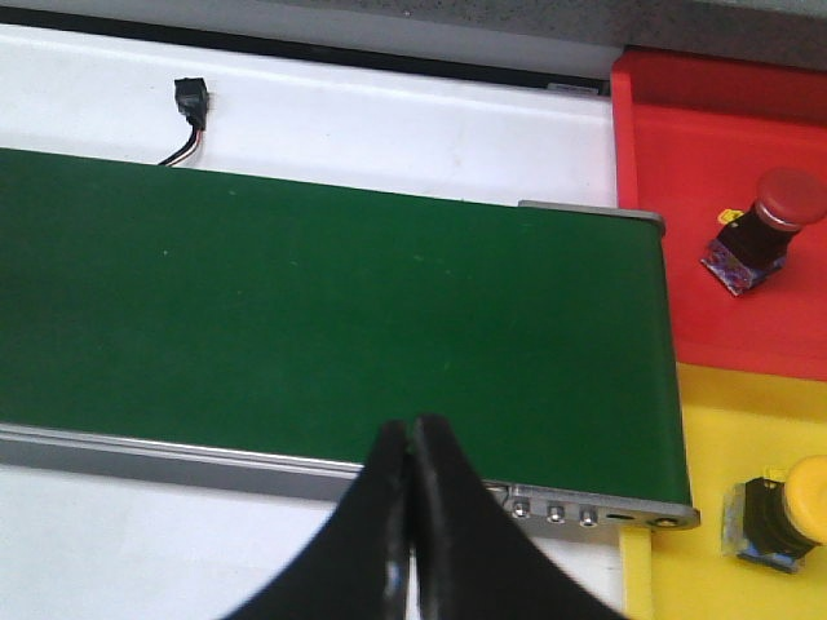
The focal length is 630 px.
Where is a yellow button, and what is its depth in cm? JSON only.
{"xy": [805, 490], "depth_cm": 26.6}
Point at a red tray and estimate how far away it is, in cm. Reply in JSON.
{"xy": [704, 125], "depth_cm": 47.4}
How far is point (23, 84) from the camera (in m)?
0.471
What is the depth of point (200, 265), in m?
0.316
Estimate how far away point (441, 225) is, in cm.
33.4
